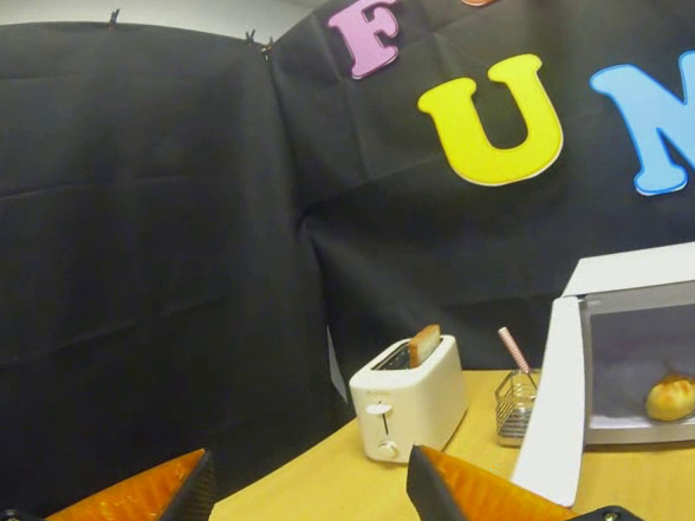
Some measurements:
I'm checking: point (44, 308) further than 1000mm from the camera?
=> No.
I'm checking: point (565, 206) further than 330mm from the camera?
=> Yes.
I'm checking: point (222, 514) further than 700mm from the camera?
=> No.
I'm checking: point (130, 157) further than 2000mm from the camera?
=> No.
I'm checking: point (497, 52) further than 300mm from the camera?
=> Yes.
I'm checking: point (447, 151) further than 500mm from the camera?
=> Yes.
